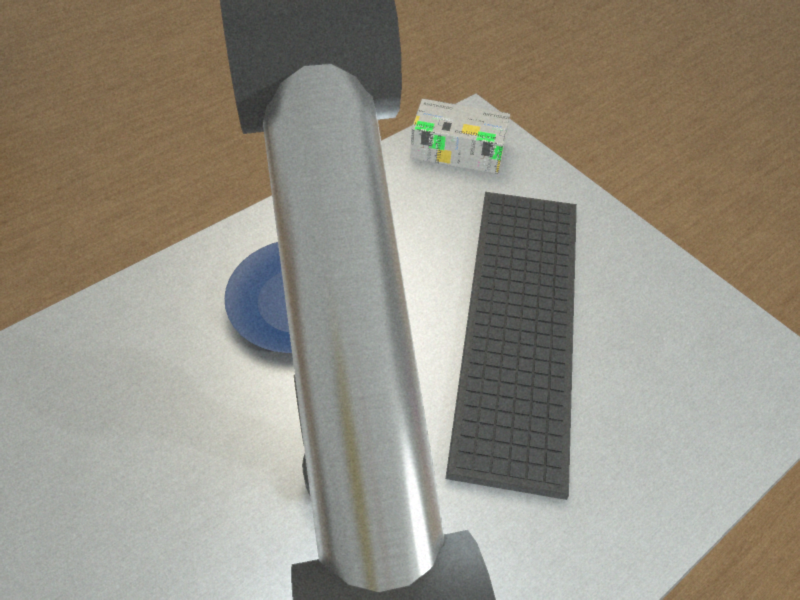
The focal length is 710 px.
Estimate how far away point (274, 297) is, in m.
0.90
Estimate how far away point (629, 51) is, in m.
2.55
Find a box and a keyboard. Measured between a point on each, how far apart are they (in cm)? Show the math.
Box: at (459, 136), depth ≈ 101.2 cm
Keyboard: at (518, 350), depth ≈ 84.7 cm
Difference in the image plane ≈ 29.9 cm
Depth difference = 101.2 - 84.7 = 16.5 cm
Total distance = √(difference in the image plane² + depth difference²) = √(29.9² + 16.5²) = 34.2 cm
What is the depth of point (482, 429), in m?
0.78
